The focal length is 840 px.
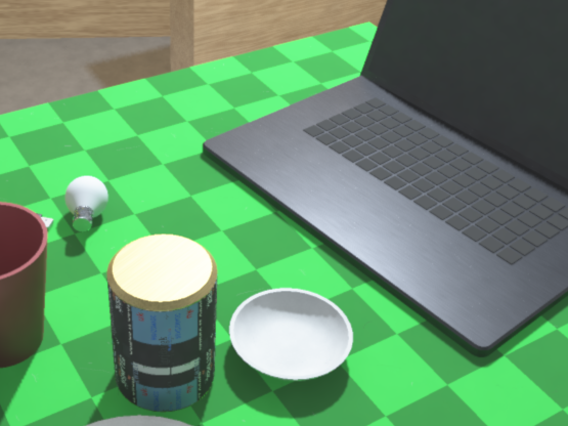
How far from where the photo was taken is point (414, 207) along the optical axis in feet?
2.589

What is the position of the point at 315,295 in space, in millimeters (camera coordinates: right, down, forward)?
(25, 66, 674)

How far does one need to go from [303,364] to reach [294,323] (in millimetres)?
43

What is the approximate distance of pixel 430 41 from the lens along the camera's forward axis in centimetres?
91.2

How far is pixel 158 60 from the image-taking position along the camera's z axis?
2831 millimetres

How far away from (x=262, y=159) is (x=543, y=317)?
303mm

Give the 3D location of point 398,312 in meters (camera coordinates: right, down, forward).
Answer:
(0.094, 0.082, 0.695)

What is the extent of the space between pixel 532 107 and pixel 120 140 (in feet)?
1.371

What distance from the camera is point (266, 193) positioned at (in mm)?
793

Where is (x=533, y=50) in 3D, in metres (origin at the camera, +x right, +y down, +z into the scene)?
(0.245, -0.159, 0.835)

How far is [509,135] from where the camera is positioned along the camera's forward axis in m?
0.863

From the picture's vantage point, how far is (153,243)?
0.574 m

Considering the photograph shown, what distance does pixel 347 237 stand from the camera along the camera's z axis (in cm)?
74.8

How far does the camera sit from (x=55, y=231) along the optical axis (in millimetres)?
743

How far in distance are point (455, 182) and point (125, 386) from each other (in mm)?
395

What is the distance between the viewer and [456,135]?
2.925ft
